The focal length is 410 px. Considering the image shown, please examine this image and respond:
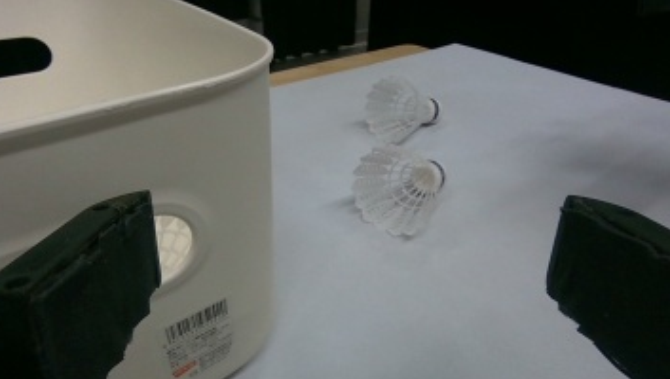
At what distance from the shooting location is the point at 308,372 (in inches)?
7.88

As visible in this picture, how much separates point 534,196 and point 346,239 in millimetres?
165

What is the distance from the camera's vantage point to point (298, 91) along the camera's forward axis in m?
0.509

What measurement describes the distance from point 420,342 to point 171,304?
5.33 inches

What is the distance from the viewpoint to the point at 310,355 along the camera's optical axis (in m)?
0.208

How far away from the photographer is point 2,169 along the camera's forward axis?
0.293ft

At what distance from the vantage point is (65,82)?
0.972ft

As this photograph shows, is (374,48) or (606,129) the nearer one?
(606,129)

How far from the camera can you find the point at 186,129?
0.375ft

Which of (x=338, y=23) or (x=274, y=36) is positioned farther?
(x=338, y=23)

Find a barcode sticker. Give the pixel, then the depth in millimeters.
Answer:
(196, 338), 156 millimeters

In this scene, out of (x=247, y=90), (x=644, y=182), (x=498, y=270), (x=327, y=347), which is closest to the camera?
(x=247, y=90)

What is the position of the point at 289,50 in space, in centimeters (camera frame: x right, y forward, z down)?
(-29.7, 267.3, -90.5)

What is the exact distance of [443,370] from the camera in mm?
206

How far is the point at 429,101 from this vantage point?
0.427 meters

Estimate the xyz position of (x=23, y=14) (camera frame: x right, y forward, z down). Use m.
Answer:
(-0.209, 0.266, -0.118)

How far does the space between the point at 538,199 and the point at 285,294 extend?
0.723 ft
